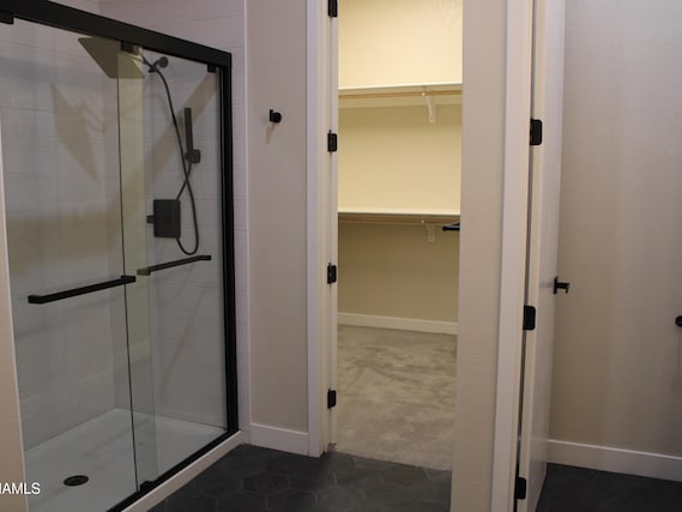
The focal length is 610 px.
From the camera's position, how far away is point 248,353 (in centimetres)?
291

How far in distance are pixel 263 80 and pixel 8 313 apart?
5.56ft

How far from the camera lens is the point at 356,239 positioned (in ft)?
16.7

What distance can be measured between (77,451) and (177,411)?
1.49 ft

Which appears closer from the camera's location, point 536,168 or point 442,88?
point 536,168

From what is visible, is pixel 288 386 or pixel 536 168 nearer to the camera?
pixel 536 168

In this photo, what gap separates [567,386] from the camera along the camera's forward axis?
2752 mm

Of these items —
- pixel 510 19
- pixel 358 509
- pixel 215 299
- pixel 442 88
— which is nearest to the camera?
pixel 510 19

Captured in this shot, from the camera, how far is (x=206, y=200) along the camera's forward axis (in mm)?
2780

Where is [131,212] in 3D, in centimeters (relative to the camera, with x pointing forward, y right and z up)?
(249, -86, 18)

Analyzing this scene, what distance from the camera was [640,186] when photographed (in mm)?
2562

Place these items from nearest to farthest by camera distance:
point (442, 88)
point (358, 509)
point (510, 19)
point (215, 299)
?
point (510, 19) < point (358, 509) < point (215, 299) < point (442, 88)

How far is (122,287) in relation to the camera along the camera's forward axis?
248 cm

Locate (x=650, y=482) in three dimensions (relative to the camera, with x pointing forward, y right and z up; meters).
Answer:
(2.63, 1.31, -0.96)

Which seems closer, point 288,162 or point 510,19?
point 510,19

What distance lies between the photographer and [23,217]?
2529 millimetres

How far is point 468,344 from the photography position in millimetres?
1915

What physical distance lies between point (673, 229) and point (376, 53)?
284 cm

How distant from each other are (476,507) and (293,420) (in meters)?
1.13

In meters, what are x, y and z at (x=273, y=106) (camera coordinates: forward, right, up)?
(2.74, -0.30, 0.67)

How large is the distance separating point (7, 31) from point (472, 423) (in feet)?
6.81

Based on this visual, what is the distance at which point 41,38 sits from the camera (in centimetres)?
238

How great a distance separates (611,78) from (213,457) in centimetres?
238
